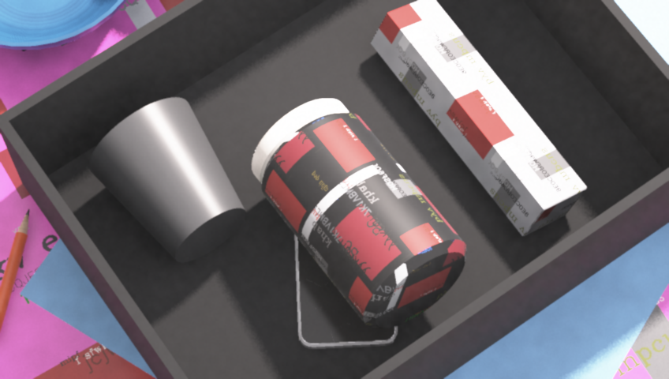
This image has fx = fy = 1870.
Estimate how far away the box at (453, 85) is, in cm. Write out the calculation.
Actual size ≈ 19.4 cm
Endpoints: (393, 10), (559, 217)
Size in pixels = √((559 - 393)² + (217 - 10)²) = 265 px
Distance = focal length × actual size / size in pixels = 1870 × 19.4 / 265 = 136.9 cm
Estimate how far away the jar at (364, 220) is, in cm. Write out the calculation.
Actual size ≈ 16.7 cm
Endpoints: (282, 117), (432, 305)
Size in pixels = √((432 - 282)² + (305 - 117)²) = 241 px
Distance = focal length × actual size / size in pixels = 1870 × 16.7 / 241 = 129.6 cm
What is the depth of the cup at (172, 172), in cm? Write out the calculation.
Actual size ≈ 11.3 cm
Endpoints: (123, 120), (231, 234)
Size in pixels = √((231 - 123)² + (234 - 120)²) = 157 px
Distance = focal length × actual size / size in pixels = 1870 × 11.3 / 157 = 134.6 cm
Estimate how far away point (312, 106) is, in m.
1.305
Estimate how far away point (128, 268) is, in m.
1.355
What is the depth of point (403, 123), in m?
1.396
